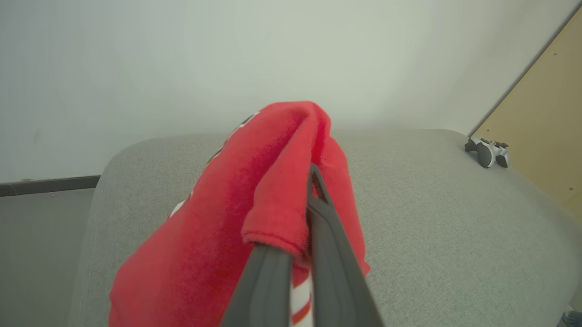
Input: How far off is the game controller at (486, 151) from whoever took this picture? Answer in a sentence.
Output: From the viewpoint of this photo, the game controller at (486, 151) is 62.1 centimetres away.
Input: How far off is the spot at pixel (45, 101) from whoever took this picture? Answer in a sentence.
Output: From the viewpoint of this photo, the spot at pixel (45, 101) is 51.3 centimetres away.
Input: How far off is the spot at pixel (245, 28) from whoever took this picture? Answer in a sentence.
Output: From the viewpoint of this photo, the spot at pixel (245, 28) is 52.7 centimetres away.
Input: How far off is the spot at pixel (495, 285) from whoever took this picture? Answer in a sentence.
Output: From the viewpoint of this photo, the spot at pixel (495, 285) is 33.4 centimetres away.
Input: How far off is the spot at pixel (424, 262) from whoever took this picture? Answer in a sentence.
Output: From the viewpoint of this photo, the spot at pixel (424, 262) is 33.1 centimetres away.
